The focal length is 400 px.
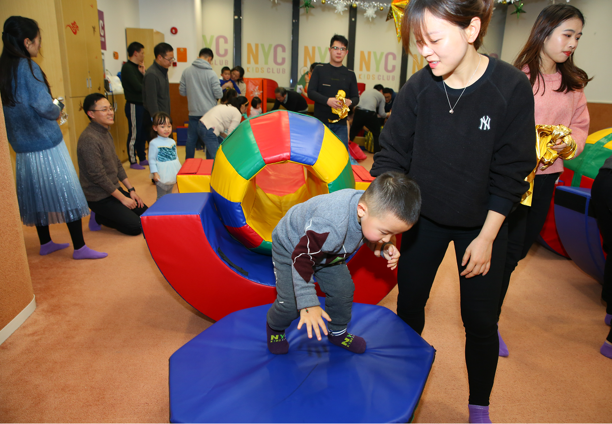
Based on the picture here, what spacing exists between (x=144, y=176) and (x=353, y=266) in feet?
14.0

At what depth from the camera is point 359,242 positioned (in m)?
1.55

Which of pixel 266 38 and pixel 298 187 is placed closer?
pixel 298 187

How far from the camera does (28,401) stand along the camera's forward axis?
1.69m

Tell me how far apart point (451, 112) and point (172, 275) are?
152 centimetres

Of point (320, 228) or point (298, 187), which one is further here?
point (298, 187)

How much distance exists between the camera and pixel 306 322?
1.39 m

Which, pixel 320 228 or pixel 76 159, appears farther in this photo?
pixel 76 159

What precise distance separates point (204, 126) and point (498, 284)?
3862 millimetres

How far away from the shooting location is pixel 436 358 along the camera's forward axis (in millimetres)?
2088

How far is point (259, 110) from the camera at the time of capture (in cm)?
790

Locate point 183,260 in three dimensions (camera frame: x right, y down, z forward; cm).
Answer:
(-62, 24, 199)

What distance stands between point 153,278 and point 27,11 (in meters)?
3.17

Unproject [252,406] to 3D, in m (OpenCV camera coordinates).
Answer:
(-0.19, 0.69, 1.39)

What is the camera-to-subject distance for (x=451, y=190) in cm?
131

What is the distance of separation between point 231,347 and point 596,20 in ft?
28.4

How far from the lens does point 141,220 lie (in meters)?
1.90

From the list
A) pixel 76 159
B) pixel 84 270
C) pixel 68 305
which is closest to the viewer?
pixel 68 305

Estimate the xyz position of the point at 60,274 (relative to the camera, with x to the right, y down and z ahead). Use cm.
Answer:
(-176, 44, 282)

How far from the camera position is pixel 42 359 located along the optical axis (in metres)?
1.97

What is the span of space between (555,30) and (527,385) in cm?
165

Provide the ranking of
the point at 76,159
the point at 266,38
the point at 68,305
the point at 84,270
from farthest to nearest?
the point at 266,38 → the point at 76,159 → the point at 84,270 → the point at 68,305

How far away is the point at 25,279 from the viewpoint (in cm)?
229
